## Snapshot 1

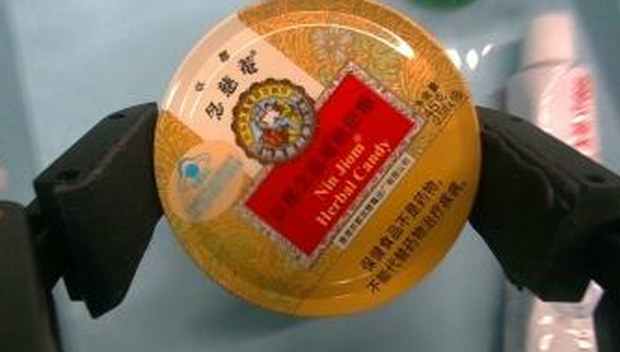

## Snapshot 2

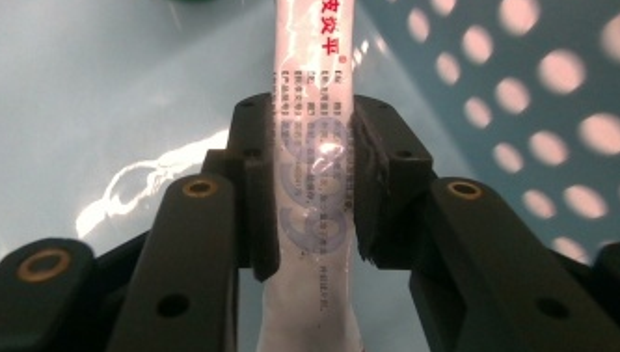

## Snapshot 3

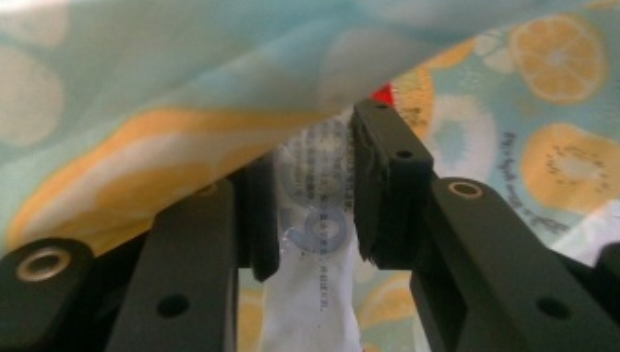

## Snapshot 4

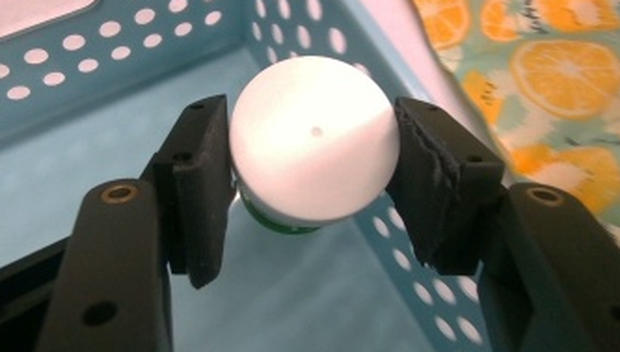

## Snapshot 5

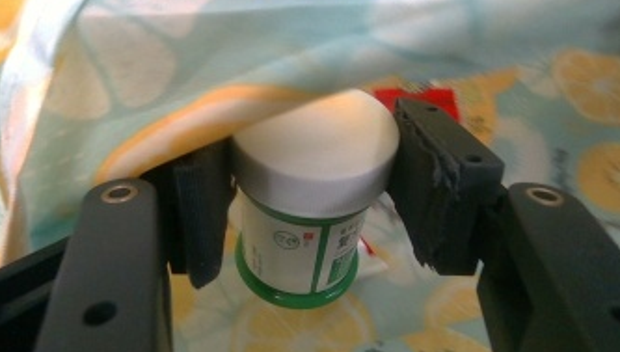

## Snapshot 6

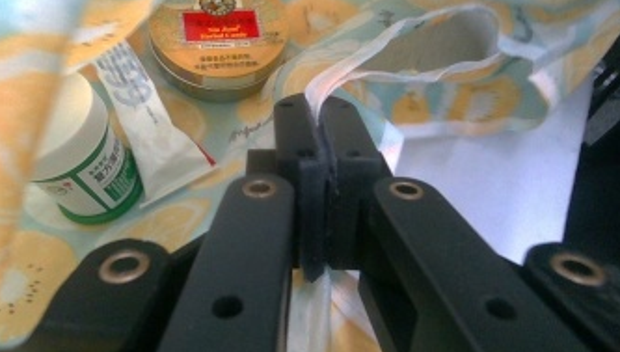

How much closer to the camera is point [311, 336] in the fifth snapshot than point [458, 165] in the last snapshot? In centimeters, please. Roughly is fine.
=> 8 centimeters.
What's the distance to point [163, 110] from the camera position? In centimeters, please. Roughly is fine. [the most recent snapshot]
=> 20 centimeters.
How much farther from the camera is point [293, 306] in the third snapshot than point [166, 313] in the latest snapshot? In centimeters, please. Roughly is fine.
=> 4 centimeters.
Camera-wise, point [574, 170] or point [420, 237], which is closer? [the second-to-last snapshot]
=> Point [420, 237].
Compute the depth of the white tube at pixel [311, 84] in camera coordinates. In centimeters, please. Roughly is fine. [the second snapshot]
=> 10 centimeters.
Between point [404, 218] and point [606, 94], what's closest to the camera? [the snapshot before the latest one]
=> Point [404, 218].
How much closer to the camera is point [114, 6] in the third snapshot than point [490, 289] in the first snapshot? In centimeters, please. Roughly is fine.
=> 7 centimeters.
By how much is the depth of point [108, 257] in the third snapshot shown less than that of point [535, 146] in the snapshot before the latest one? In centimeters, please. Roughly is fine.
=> 13 centimeters.
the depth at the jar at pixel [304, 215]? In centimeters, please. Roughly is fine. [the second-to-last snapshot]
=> 10 centimeters.
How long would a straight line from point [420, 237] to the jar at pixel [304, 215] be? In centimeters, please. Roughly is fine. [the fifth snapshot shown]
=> 3 centimeters.
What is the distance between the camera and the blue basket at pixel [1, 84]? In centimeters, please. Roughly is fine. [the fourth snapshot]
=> 15 centimeters.
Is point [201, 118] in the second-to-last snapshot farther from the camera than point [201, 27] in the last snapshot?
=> No.
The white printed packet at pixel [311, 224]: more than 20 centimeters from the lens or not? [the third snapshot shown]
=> No.
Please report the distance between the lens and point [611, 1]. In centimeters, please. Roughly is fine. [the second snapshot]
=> 7 centimeters.
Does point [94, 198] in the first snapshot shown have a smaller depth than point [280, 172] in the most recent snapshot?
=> Yes.
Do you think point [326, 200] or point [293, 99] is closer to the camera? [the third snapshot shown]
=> Point [293, 99].
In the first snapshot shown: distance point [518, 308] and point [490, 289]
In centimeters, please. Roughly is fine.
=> 1 centimeter.
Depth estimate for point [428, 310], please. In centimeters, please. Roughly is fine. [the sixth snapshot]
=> 6 centimeters.
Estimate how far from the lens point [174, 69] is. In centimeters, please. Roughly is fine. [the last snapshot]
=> 21 centimeters.
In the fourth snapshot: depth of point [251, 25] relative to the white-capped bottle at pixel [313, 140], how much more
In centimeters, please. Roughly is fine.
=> 9 centimeters.
